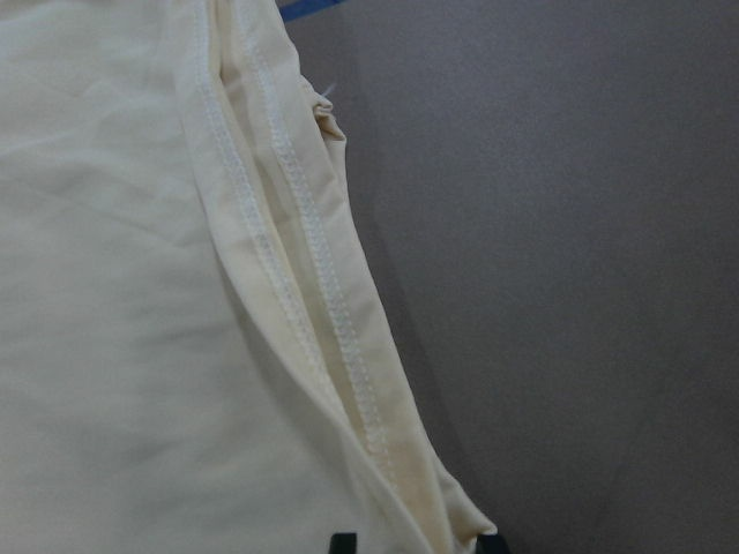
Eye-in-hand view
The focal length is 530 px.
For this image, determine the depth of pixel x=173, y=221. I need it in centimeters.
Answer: About 21.3cm.
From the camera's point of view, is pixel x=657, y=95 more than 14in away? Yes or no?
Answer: No
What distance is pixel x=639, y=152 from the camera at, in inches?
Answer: Its depth is about 7.7in.
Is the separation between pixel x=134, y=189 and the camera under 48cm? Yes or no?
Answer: Yes
